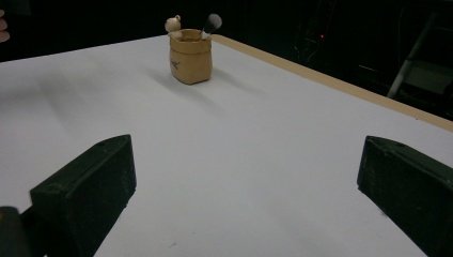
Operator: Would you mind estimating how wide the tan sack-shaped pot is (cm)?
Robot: 7.1
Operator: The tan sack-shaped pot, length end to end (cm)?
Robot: 10.2
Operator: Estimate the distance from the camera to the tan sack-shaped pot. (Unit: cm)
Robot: 39.0
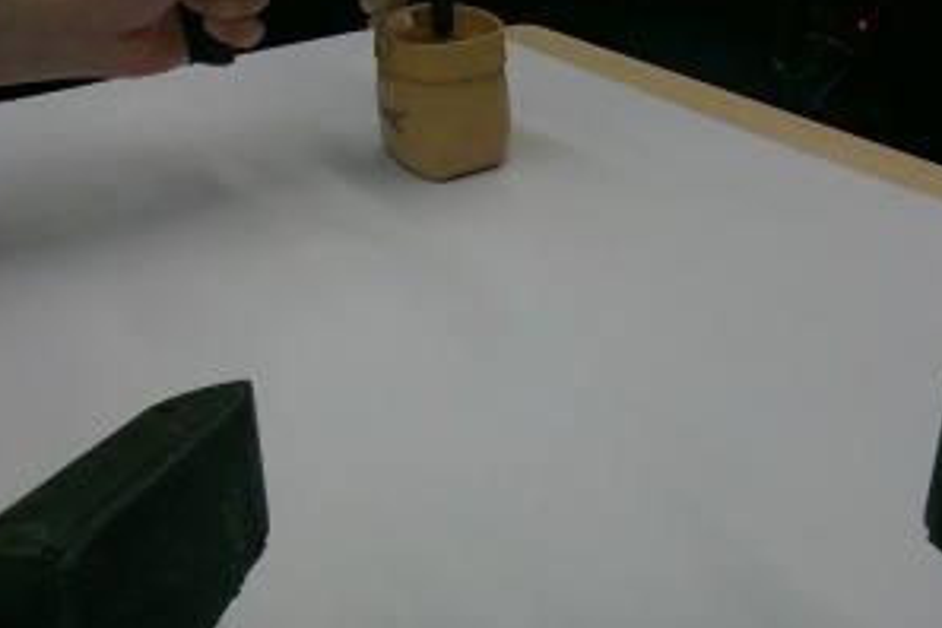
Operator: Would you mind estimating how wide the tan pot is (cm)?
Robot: 7.0
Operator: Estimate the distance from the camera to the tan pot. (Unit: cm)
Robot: 37.5
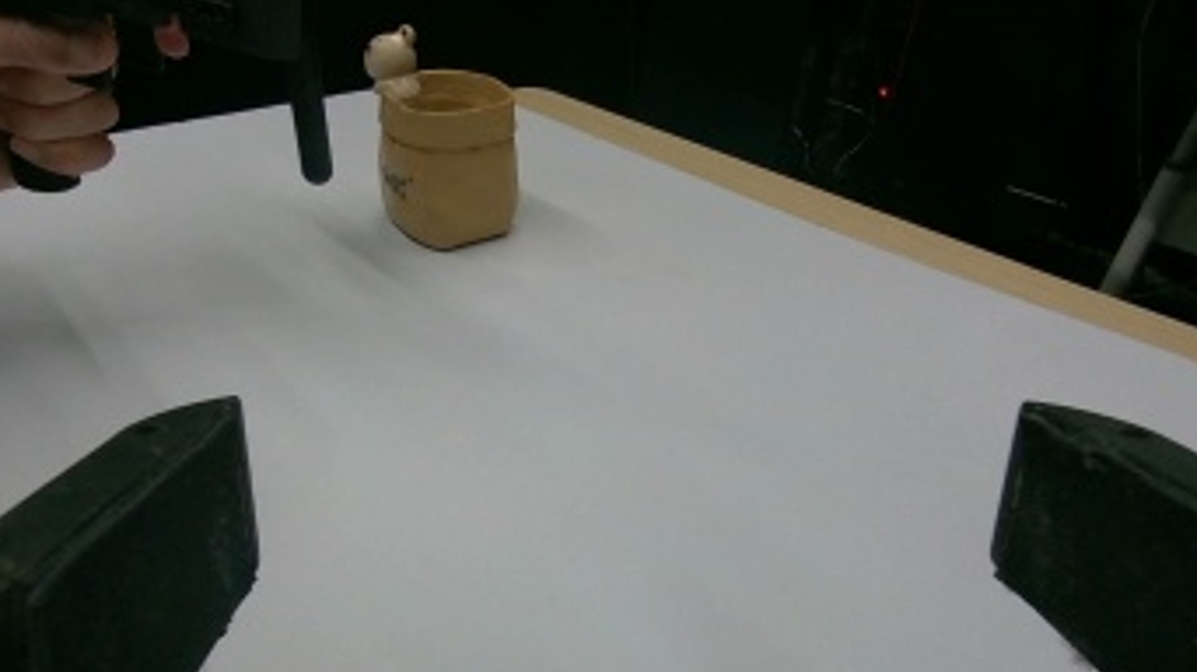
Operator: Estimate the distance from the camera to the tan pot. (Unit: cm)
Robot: 39.7
